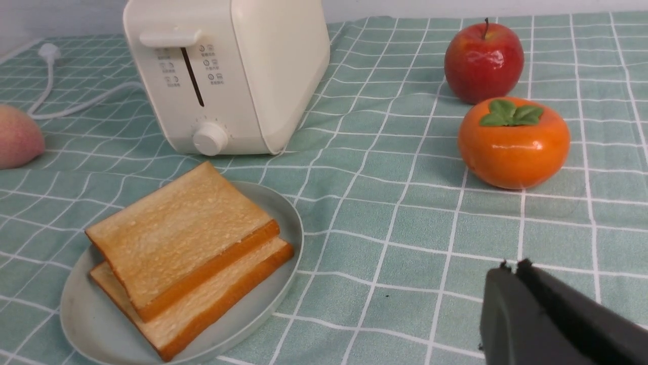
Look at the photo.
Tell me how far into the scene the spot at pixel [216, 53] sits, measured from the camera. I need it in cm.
39.1
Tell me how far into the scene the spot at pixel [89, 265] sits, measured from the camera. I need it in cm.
37.3
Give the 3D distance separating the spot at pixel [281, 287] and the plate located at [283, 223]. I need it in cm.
6.5
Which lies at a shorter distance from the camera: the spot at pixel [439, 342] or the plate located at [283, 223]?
spot at pixel [439, 342]
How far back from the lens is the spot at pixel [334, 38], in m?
0.690
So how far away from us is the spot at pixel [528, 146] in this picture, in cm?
34.1
